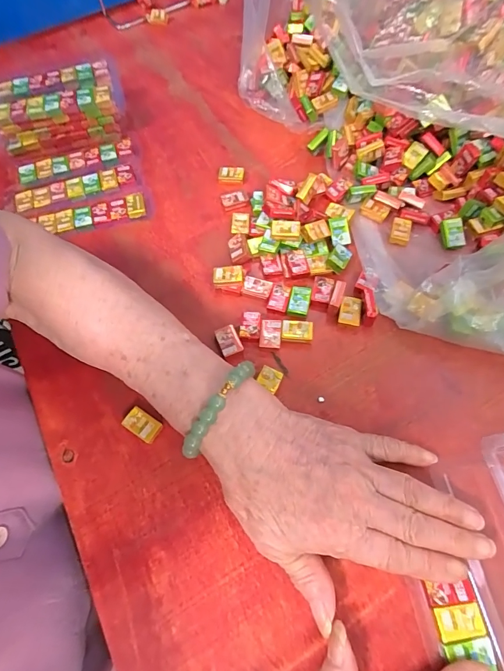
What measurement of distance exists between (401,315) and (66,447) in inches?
10.84

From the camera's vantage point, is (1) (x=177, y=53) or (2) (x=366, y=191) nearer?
(2) (x=366, y=191)

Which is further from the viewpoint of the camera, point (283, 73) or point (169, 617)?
point (283, 73)

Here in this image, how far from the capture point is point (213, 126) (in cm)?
44.0

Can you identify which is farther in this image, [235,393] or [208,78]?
[208,78]

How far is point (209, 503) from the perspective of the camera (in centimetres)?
26.0

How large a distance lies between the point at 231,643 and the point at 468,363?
253 millimetres

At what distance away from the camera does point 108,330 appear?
0.786ft

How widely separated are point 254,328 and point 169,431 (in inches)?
4.05

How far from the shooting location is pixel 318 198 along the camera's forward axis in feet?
1.22

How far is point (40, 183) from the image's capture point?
39.4cm

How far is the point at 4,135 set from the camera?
0.40 meters

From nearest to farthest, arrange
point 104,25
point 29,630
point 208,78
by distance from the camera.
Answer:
point 29,630 < point 208,78 < point 104,25

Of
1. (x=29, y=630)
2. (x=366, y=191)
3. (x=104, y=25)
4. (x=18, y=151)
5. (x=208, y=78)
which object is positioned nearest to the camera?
(x=29, y=630)

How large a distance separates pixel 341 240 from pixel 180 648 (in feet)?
1.05

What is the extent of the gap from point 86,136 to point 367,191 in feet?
1.00

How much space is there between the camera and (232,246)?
34.5cm

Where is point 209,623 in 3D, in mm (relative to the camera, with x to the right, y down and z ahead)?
(-26, 175, 230)

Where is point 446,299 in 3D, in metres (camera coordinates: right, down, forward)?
(0.145, -0.027, 0.282)

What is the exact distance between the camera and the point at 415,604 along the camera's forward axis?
0.23 metres

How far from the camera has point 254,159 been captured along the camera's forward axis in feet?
1.32

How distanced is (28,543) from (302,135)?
0.46 m

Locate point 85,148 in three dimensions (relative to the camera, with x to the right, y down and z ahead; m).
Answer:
(-0.183, -0.205, 0.415)
